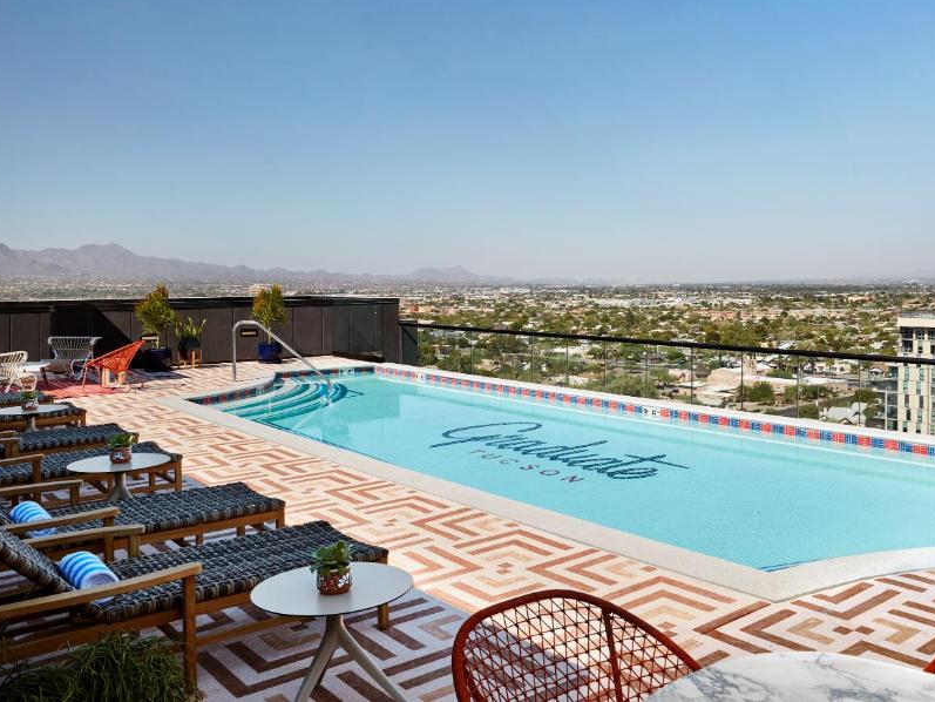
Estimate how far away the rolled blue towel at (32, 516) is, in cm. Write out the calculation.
Endpoints: (16, 504), (51, 534)
Physical span ≈ 20.1 cm
Span in the image = √((51 - 16)² + (534 - 504)²) = 46 px
Focal length ≈ 840 px
Distance = focal length × physical span / span in the image = 840 × 20.1 / 46 = 367.0 cm
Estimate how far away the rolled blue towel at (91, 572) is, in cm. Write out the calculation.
Endpoints: (59, 571), (113, 571)
Physical span ≈ 18.8 cm
Span in the image = 113 - 59 = 54 px
Distance = focal length × physical span / span in the image = 840 × 18.8 / 54 = 292.4 cm
